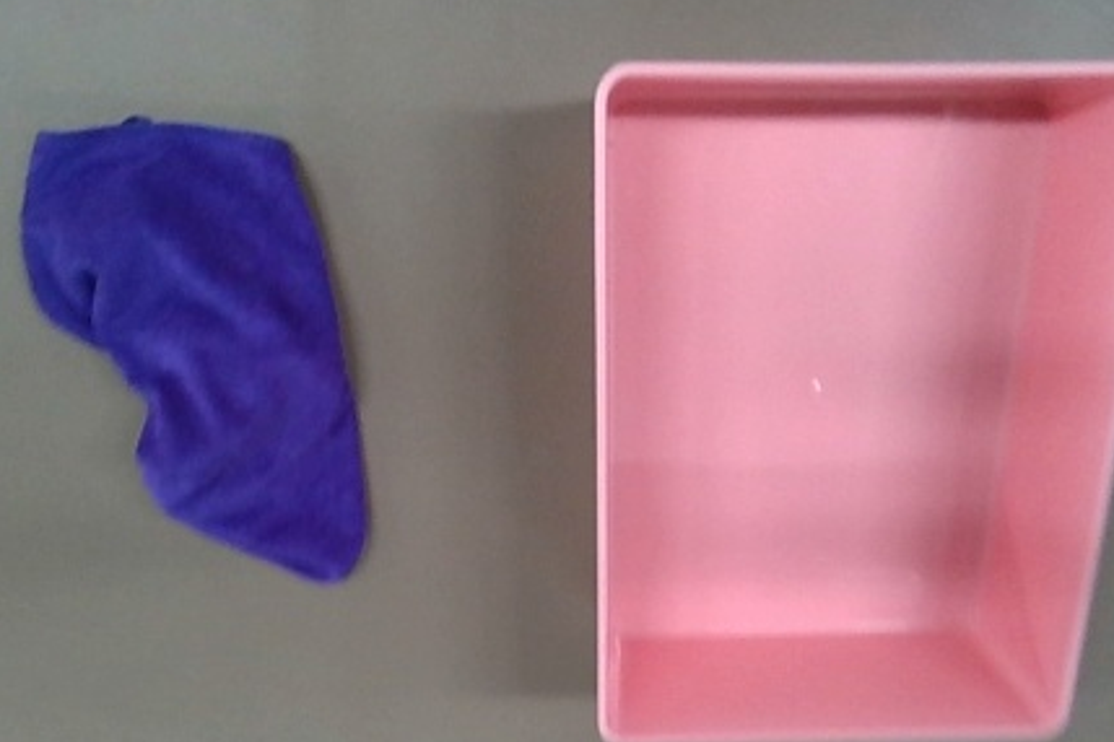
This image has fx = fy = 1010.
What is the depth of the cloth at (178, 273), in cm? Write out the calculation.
True size ≈ 22.1 cm
Opposite edges: (149, 120), (232, 545)
Size in pixels = sqrt((232 - 149)^2 + (545 - 120)^2) = 433 px
Distance = focal length * true size / size in pixels = 1010 * 22.1 / 433 = 51.5 cm
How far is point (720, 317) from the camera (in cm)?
53.1
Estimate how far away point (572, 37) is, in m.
0.482
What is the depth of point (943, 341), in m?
0.538
